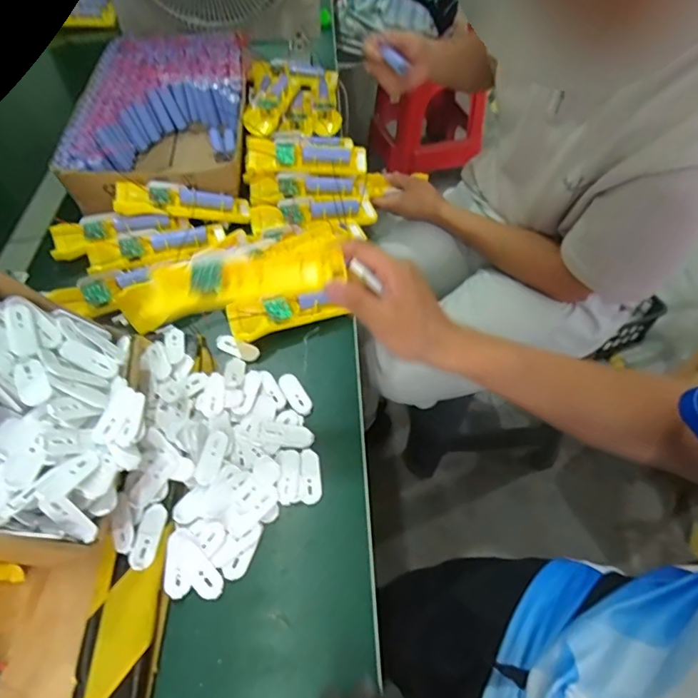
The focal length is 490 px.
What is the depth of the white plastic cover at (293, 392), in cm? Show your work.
Endpoints: (283, 374), (307, 415)
Real span ~ 4.8 cm
Span in pixels = sqrt((307 - 283)**2 + (415 - 374)**2) = 48 px
Depth = focal length * real span / span in pixels = 490 * 4.8 / 48 = 49.0 cm
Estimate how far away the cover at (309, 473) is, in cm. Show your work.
Endpoints: (310, 448), (310, 505)
Real span ~ 5.1 cm
Span in pixels = 505 - 448 = 57 px
Depth = focal length * real span / span in pixels = 490 * 5.1 / 57 = 43.8 cm
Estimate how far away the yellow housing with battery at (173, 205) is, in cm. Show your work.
Endpoints: (113, 197), (250, 208)
Real span ~ 18.1 cm
Span in pixels = sqrt((250 - 113)**2 + (208 - 197)**2) = 137 px
Depth = focal length * real span / span in pixels = 490 * 18.1 / 137 = 64.7 cm
